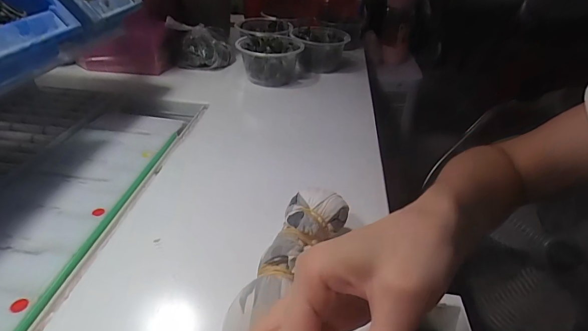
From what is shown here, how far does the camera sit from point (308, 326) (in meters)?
0.15

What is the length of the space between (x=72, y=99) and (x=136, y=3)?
0.17 meters

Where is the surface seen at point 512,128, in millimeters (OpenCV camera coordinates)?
(525, -89, 826)

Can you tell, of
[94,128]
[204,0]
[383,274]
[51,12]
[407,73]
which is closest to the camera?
[383,274]

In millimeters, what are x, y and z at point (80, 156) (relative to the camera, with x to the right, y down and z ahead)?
(-239, -10, 384)

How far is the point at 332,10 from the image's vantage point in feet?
2.71

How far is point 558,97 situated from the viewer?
0.78 m

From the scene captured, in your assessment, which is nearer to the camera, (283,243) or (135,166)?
(283,243)

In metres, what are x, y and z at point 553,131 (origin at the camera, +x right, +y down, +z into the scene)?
(0.217, -0.029, 0.286)

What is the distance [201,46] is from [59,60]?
282mm

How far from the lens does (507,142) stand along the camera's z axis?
32.2 cm

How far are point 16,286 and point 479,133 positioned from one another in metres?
0.89

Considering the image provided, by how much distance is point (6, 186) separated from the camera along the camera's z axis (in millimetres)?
347

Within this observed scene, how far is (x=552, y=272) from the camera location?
0.76m

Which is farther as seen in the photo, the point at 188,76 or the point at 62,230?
the point at 188,76

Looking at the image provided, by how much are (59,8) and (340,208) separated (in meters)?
0.34

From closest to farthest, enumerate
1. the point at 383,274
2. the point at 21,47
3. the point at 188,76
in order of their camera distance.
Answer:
1. the point at 383,274
2. the point at 21,47
3. the point at 188,76

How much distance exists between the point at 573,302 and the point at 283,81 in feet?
2.59

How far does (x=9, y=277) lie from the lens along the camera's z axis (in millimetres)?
258

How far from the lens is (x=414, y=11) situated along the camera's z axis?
87.9 cm

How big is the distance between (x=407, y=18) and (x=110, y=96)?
711 millimetres

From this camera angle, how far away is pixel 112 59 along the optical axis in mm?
590

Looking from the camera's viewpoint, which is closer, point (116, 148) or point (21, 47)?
point (21, 47)
